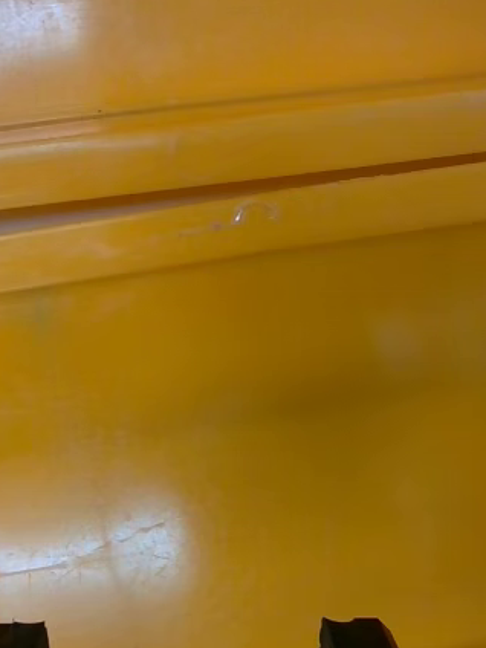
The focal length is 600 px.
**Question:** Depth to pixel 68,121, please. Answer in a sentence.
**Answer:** The distance from the camera to pixel 68,121 is 19.8 centimeters.

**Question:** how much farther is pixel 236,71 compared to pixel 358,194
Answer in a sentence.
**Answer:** The distance from the camera to pixel 236,71 exceeds that to pixel 358,194 by 4.7 centimeters.

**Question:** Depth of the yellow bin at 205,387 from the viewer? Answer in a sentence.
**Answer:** The camera sees the yellow bin at 205,387 at a depth of 23.4 centimeters.

